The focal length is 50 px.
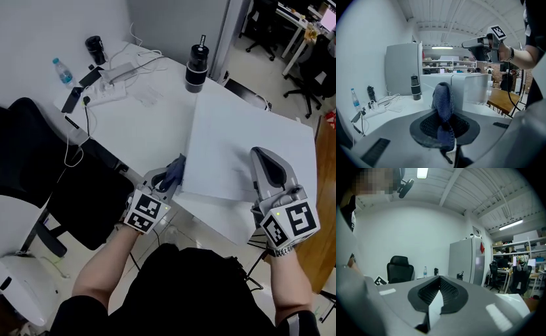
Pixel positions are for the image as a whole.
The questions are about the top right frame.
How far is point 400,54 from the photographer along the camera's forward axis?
1.896 feet

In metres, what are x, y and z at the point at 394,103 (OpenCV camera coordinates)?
(-0.479, 0.207, 0.437)

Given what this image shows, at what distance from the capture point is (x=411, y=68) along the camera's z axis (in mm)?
664

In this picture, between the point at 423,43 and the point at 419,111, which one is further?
the point at 423,43

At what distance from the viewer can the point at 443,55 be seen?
3.600 m

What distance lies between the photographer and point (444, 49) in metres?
3.396

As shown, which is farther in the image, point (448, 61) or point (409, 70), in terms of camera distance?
point (448, 61)

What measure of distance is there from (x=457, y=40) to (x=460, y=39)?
9.25 inches

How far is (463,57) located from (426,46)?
2.660 m

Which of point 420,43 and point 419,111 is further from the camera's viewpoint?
point 420,43

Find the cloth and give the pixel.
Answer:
(444, 102)

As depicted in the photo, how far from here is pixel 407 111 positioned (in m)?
0.361

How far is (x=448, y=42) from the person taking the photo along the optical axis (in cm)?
262.8

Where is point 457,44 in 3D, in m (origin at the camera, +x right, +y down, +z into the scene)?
(1.079, -2.549, 2.894)

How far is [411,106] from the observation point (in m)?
0.426

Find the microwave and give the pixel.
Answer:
[465, 87]

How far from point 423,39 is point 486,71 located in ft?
17.753

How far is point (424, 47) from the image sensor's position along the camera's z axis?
2.924 metres

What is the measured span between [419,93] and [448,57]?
3979 millimetres
